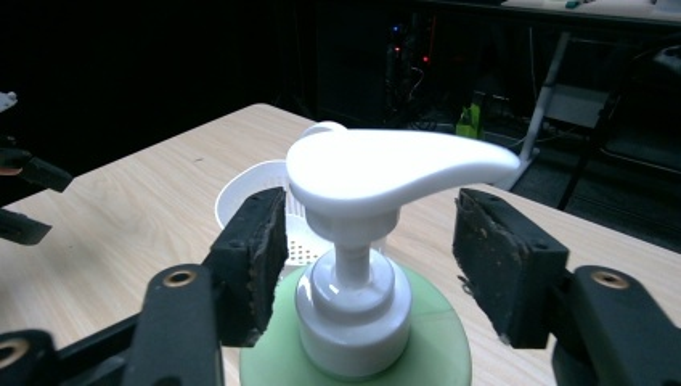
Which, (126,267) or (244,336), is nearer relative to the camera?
(244,336)

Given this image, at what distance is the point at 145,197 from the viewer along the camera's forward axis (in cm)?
49.9

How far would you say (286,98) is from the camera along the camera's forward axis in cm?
163.6

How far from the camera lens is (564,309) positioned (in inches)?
2.61

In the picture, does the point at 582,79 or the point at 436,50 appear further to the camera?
the point at 436,50

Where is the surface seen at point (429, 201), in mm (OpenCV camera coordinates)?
(121, 13, 473)

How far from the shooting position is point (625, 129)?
1025mm

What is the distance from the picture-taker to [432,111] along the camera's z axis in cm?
202.3

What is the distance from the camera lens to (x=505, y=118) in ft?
6.599

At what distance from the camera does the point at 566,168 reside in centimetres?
161.4

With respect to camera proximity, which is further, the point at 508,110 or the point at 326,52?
the point at 508,110

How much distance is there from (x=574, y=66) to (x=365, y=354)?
196.0cm

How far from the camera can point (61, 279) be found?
0.381 meters

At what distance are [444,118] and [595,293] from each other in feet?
6.707

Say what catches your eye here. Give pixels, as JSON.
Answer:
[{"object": "green bottle shoulder", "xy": [437, 354]}]

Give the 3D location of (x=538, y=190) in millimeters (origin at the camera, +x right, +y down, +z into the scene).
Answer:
(848, -9, 1482)

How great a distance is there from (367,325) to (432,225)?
0.343 metres

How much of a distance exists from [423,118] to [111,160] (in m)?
1.538
